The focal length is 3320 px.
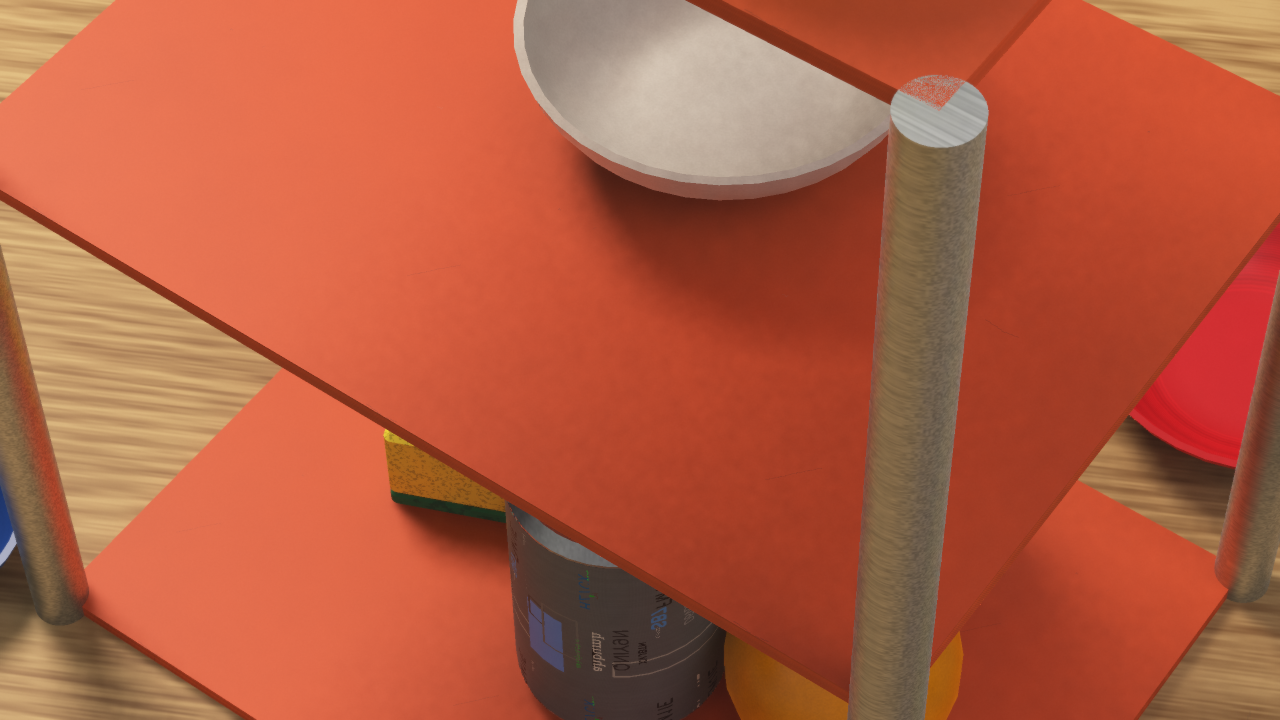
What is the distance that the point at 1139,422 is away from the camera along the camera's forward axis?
3.893ft

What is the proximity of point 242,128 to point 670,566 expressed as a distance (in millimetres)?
203

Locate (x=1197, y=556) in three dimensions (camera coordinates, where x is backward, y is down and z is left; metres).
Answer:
(-1.177, 0.070, -0.198)

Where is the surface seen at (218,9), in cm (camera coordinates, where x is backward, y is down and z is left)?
(-102.3, -10.8, 13.0)

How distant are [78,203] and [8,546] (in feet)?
0.737

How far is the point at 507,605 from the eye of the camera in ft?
3.831

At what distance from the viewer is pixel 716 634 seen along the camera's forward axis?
111.4 centimetres

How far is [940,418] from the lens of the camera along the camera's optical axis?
74.9 centimetres

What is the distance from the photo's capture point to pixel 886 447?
75.9cm

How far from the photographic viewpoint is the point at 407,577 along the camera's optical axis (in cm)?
117.5

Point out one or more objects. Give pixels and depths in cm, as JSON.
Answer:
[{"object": "bowl", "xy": [689, 98], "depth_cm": 99.2}]

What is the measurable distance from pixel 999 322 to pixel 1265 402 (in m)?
0.175

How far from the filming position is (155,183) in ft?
3.215

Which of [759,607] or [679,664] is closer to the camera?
[759,607]

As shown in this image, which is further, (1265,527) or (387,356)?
(1265,527)

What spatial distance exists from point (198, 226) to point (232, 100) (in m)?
0.050

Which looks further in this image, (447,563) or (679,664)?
(447,563)

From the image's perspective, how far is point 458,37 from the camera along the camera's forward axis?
1.014 m
